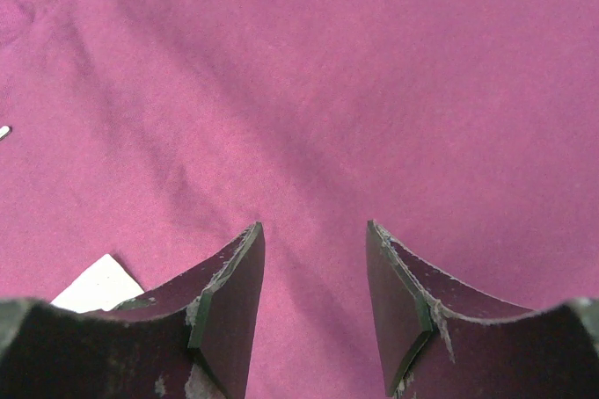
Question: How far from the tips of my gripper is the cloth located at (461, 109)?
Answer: Around 12.0 centimeters, I'd say.

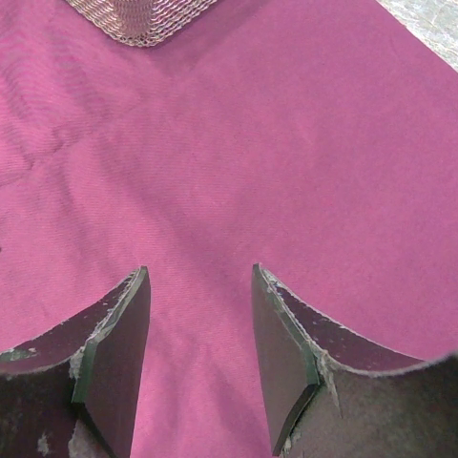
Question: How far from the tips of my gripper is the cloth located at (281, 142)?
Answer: Around 18.8 centimeters, I'd say.

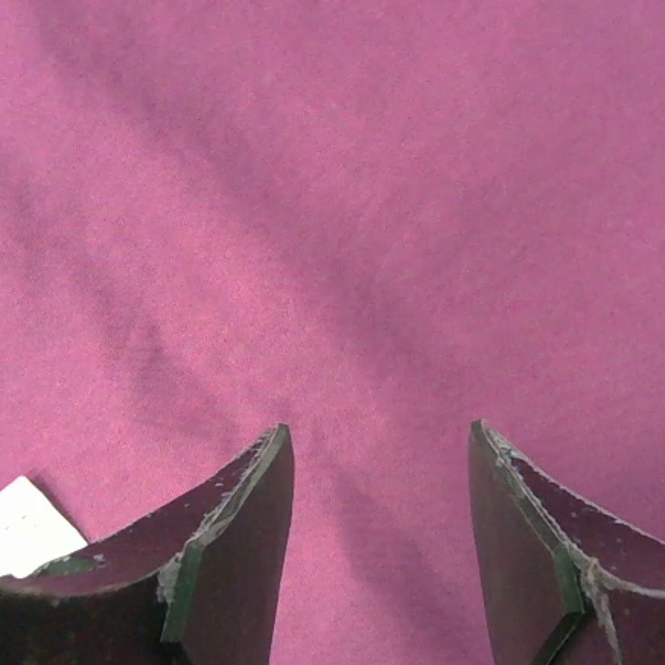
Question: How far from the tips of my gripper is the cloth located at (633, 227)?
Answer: Around 11.4 centimeters, I'd say.

